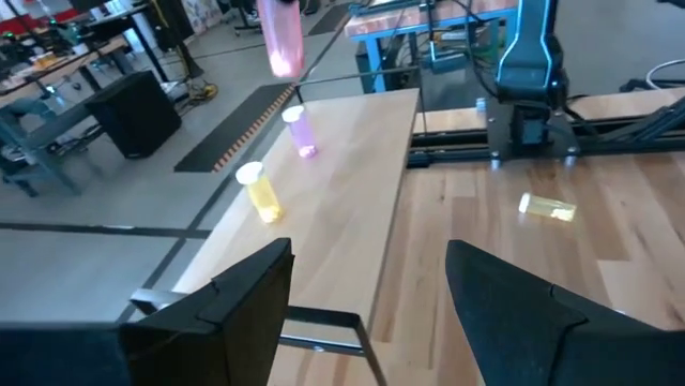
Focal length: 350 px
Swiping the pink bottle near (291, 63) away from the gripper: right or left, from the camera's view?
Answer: left
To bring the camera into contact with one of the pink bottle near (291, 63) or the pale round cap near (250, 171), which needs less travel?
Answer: the pink bottle
